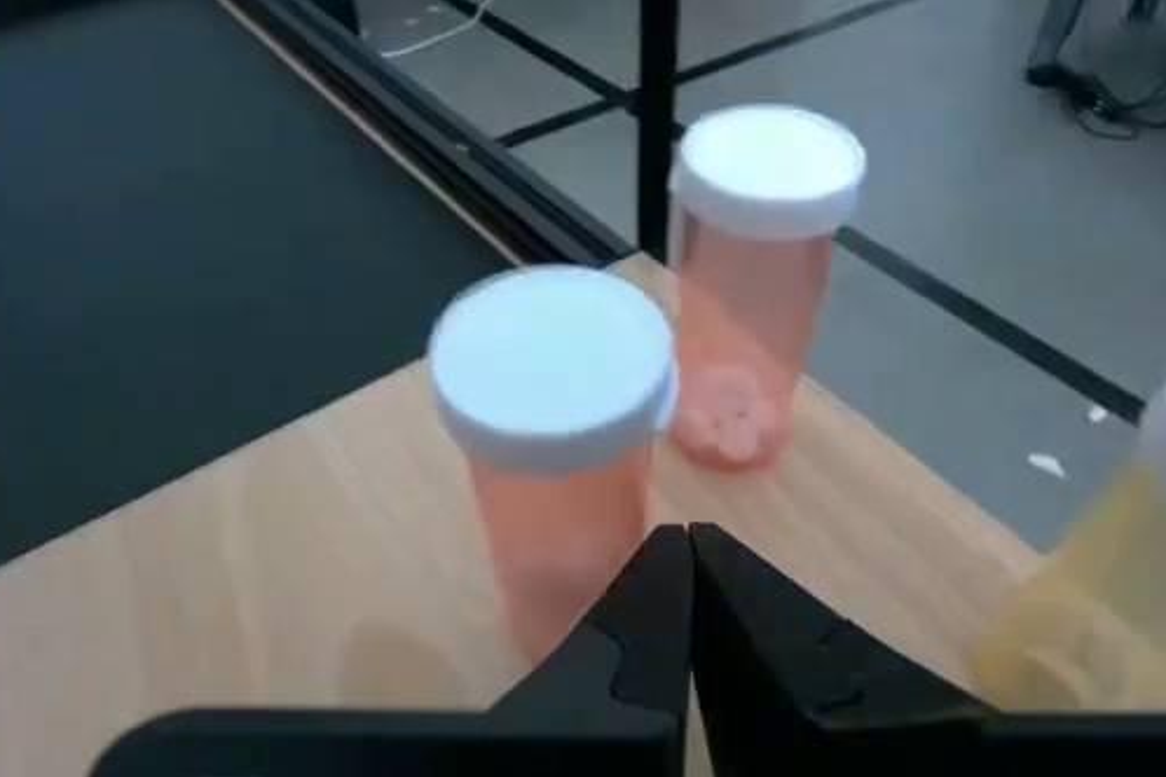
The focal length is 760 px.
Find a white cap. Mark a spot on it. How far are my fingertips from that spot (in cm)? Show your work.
Where the fingertips would meet: pixel (682, 551), depth: about 10.9 cm
White cap: pixel (551, 340), depth: about 8.4 cm
Forward = object depth - fingertip depth = 8.4 - 10.9 = -2.5 cm
Right of the fingertips: about -1.7 cm
Down from the fingertips: about -2.8 cm
Total distance = sqrt(forward^2 + right^2 + down^2) = sqrt((-2.5)^2 + (-1.7)^2 + (-2.8)^2) = 4.1 cm
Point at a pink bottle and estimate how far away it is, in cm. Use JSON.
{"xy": [771, 169], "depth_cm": 10.8}
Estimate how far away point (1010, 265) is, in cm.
162.0
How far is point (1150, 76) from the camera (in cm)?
212.6
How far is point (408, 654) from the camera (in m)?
0.125
